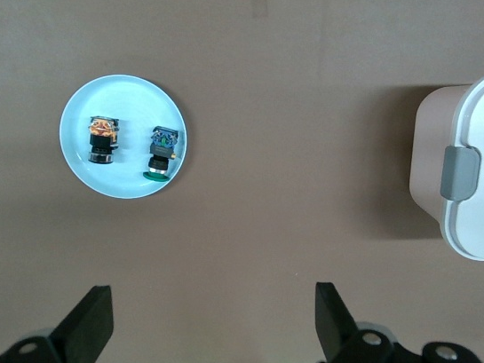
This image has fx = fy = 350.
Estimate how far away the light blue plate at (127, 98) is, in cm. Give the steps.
True size ≈ 18.5 cm
Opposite edges: (73, 94), (171, 178)
Size in the image = √((171 − 73)² + (178 − 94)²) = 129 px
Depth = focal length × true size / size in the image = 350 × 18.5 / 129 = 50.2 cm
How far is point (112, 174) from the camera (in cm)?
53.6
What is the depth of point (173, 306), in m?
0.595
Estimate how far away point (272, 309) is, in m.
0.605
